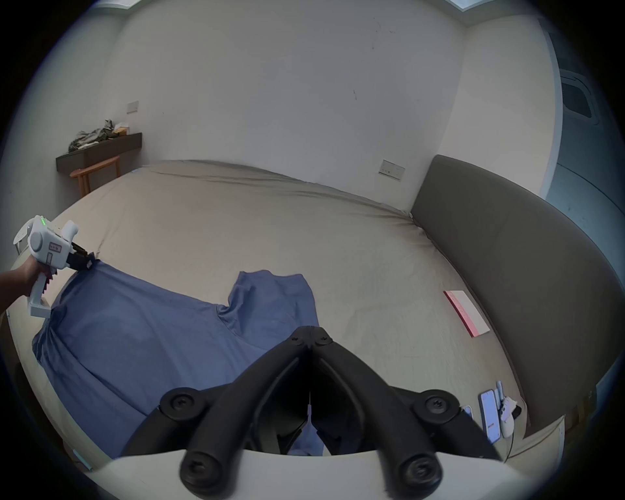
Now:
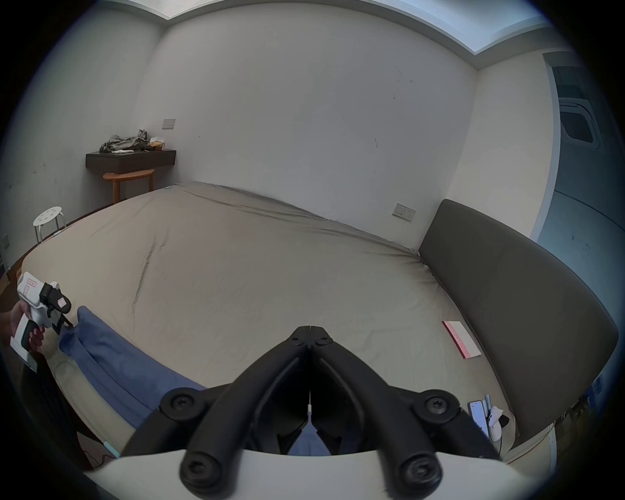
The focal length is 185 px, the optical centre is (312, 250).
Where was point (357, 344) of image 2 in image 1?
[336, 330]
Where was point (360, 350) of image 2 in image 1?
[339, 337]
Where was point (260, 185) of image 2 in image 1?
[229, 153]
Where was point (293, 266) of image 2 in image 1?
[257, 234]
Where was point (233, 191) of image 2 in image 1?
[202, 163]
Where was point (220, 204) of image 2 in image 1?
[184, 178]
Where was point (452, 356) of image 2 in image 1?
[459, 335]
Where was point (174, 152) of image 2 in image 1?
[140, 135]
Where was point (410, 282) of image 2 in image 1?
[404, 246]
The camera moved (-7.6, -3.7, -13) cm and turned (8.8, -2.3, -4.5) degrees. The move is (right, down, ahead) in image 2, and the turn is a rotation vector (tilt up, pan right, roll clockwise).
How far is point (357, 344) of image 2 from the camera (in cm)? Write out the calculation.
Match in image 1: (336, 330)
Lens distortion: too large to triangulate
Depth: about 45.6 cm
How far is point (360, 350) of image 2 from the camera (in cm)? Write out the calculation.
Match in image 1: (339, 337)
Lens distortion: too large to triangulate
Depth: about 44.2 cm
